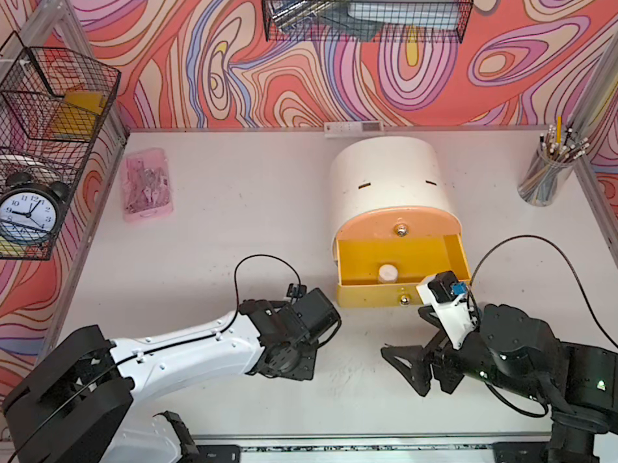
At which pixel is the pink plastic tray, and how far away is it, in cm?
(147, 196), 107.3 cm
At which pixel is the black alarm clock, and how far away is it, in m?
(26, 213), 0.691 m
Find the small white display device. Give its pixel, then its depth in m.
(330, 130), 1.214 m
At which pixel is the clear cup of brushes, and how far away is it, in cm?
(548, 172), 100.4 cm
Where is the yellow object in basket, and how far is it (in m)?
(77, 116), 0.796 m
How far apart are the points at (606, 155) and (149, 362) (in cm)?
111.5
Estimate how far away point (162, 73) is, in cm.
113.2
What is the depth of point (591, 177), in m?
1.195
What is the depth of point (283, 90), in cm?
118.1
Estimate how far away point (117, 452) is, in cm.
51.2
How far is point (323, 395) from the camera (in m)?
0.825
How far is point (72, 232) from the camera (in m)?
1.044
